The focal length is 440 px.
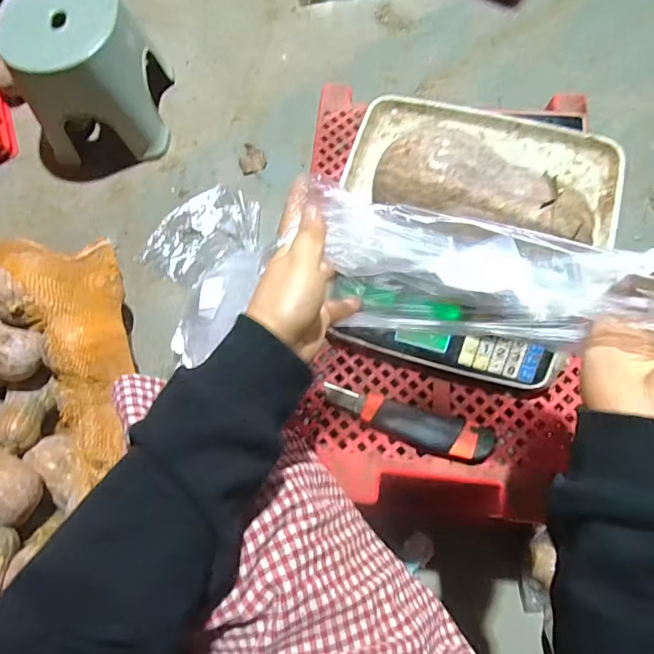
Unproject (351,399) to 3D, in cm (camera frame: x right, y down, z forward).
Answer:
(2.7, 8.0, 49.0)

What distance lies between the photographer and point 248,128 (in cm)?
94.4

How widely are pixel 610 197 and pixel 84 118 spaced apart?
862 millimetres

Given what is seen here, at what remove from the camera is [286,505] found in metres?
0.339

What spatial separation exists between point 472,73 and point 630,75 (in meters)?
0.319

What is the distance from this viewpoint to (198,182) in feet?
3.041

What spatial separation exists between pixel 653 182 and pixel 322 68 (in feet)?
2.354

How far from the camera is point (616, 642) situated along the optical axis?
26.7cm

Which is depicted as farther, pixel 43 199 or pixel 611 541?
pixel 43 199

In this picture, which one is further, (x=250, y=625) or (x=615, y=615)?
(x=250, y=625)

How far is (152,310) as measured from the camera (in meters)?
0.866

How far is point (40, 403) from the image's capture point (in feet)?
2.430

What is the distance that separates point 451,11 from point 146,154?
733 millimetres

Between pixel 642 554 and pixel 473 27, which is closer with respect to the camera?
pixel 642 554

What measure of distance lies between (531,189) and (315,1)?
921 mm

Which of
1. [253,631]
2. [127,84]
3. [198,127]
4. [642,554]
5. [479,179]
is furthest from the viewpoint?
[198,127]

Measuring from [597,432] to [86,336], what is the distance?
0.686 meters

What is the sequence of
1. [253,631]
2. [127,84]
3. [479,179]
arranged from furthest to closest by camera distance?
[127,84]
[479,179]
[253,631]

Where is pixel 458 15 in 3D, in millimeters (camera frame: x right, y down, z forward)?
(289, -687, 977)

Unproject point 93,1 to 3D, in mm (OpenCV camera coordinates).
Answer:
(-401, -559, 761)

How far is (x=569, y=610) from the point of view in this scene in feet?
0.956

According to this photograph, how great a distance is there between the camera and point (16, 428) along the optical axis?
698 millimetres

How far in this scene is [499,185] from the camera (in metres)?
0.375
